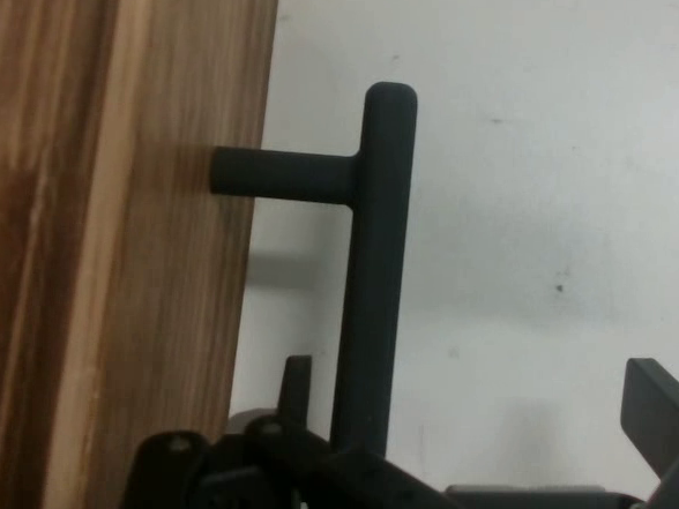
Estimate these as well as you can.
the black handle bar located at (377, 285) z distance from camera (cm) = 18.1
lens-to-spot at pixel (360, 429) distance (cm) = 17.5
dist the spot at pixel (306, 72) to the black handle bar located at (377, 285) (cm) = 12.0
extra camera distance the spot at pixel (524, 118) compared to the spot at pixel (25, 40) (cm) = 13.0
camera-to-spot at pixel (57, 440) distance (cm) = 12.7
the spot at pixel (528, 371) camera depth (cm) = 24.4
